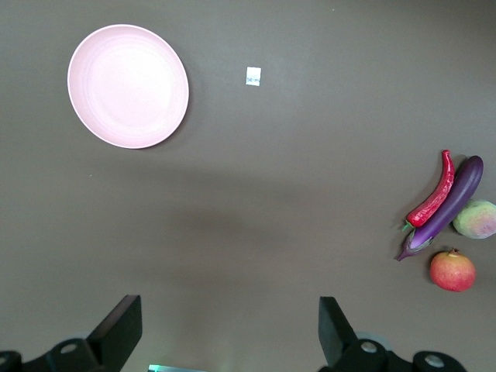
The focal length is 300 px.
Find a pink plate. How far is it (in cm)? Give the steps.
Location: (128, 87)
Edge pixels: (87, 127), (168, 45)
Size in pixels = √((168 - 87)² + (127 - 45)²) = 115 px
Real size ≈ 19.9 cm
Distance = focal length × real size / size in pixels = 300 × 19.9 / 115 = 51.9 cm
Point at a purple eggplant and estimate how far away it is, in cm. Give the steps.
Location: (469, 176)
Edge pixels: (409, 256), (482, 160)
Size in pixels = √((482 - 409)² + (256 - 160)²) = 121 px
Real size ≈ 22.4 cm
Distance = focal length × real size / size in pixels = 300 × 22.4 / 121 = 55.5 cm
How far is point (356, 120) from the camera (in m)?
0.556
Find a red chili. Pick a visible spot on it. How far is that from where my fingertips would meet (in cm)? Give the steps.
Where the fingertips would meet: pixel (231, 302), depth ≈ 16.4 cm
Red chili: pixel (419, 216), depth ≈ 58.2 cm
Forward = object depth - fingertip depth = 58.2 - 16.4 = 41.8 cm
Right of the fingertips ≈ 34.0 cm
Down from the fingertips ≈ -0.9 cm
Distance = √(forward² + right² + down²) = √(41.8² + 34.0² + (-0.9)²) = 53.9 cm
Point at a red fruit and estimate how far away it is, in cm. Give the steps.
Location: (452, 270)
Edge pixels: (438, 285), (466, 257)
Size in pixels = √((466 - 438)² + (285 - 257)²) = 40 px
Real size ≈ 7.7 cm
Distance = focal length × real size / size in pixels = 300 × 7.7 / 40 = 57.8 cm
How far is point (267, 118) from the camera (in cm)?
54.9
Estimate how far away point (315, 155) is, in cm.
56.9
